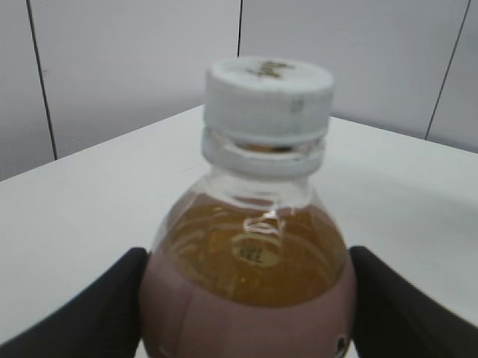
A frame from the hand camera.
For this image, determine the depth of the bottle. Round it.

9 centimeters

